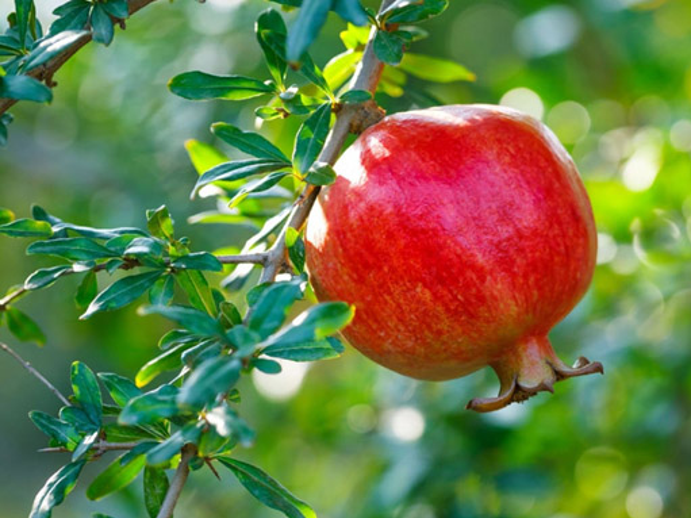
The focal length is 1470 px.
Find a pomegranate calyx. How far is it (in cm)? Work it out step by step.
Location: (530, 375)
Edge pixels: (467, 403), (601, 363)
Size in the image = √((601 − 467)² + (403 − 363)²) = 140 px
Real size ≈ 4.3 cm
Distance = focal length × real size ÷ size in the image = 1470 × 4.3 ÷ 140 = 45.1 cm
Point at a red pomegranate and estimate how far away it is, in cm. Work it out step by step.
Location: (457, 246)
Edge pixels: (376, 125), (552, 390)
Size in the image = √((552 − 376)² + (390 − 125)²) = 318 px
Real size ≈ 9.2 cm
Distance = focal length × real size ÷ size in the image = 1470 × 9.2 ÷ 318 = 42.5 cm
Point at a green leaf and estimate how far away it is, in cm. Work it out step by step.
Location: (217, 87)
Edge pixels: (167, 85), (275, 89)
Size in the image = √((275 − 167)² + (89 − 85)²) = 108 px
Real size ≈ 3.2 cm
Distance = focal length × real size ÷ size in the image = 1470 × 3.2 ÷ 108 = 43.6 cm
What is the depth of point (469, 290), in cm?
42.0
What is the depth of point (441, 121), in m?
0.436
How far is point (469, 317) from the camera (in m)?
0.424
